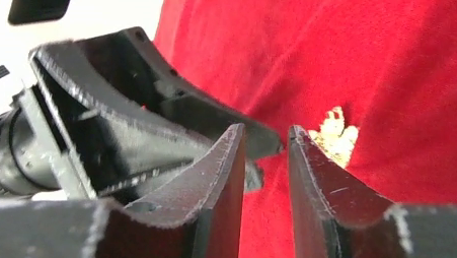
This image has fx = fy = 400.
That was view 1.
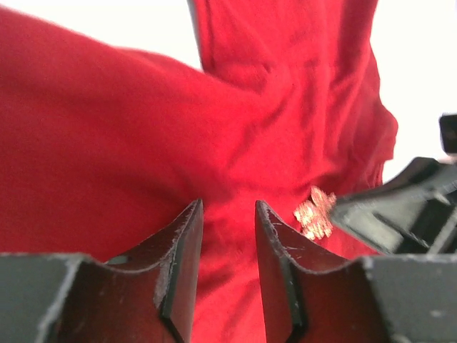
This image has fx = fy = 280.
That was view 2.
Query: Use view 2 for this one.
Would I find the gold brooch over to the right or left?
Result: Right.
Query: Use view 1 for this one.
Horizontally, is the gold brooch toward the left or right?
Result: Right.
